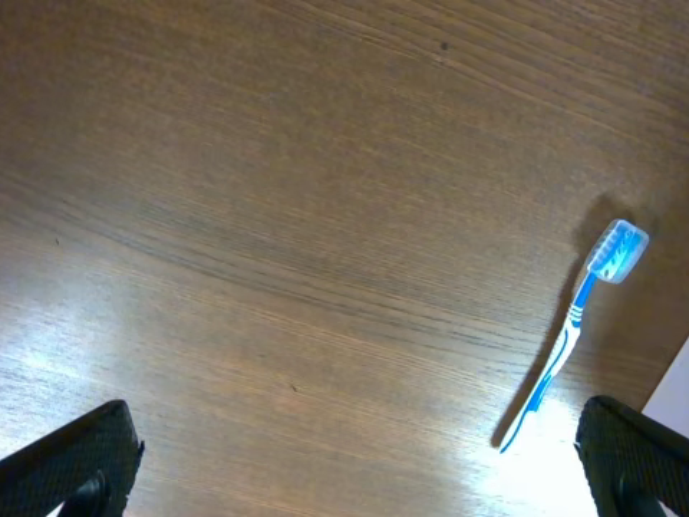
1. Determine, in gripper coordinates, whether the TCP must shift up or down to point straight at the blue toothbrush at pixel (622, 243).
down
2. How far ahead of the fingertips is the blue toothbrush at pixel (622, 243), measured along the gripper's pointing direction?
182 millimeters
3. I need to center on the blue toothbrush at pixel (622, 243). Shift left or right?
right
